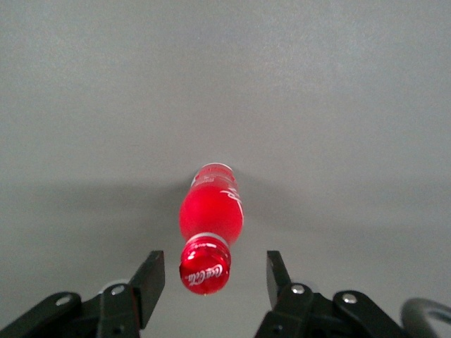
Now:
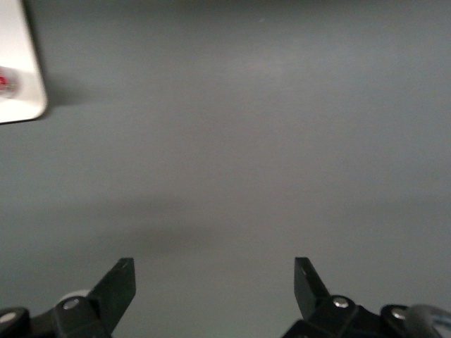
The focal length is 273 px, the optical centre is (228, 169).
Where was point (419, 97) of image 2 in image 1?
out of view
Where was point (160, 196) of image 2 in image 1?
[116, 187]
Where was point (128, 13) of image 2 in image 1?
out of view
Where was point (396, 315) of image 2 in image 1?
on the gripper
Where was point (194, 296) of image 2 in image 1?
out of view
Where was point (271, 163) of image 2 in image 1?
[308, 151]
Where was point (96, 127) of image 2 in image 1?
[15, 57]
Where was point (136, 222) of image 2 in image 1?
[74, 227]
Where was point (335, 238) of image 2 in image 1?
[395, 284]
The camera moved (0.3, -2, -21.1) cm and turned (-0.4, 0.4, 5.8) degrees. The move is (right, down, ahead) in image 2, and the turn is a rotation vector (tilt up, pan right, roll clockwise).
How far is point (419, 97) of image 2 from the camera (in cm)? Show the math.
Match in image 1: out of view, so can't triangulate
Depth ≈ 50.7 cm
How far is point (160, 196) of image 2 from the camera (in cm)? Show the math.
Match in image 1: (116, 187)
Lens distortion: small
Without the rotation = (116, 187) rotated by (0.4, -0.4, -5.8) degrees = (116, 196)
Shift in x = 116 − 160 = -44 px
Pixels from centre = 116 − 228 = -112 px
Depth = (focal length × move right − pixels from centre × move ahead) ÷ shift = (273 × 0.3 − (-112) × (-21.1)) ÷ (-44) = (81.9 − 2363.2) ÷ (-44) = -2281.3 ÷ (-44) = 51.8 cm
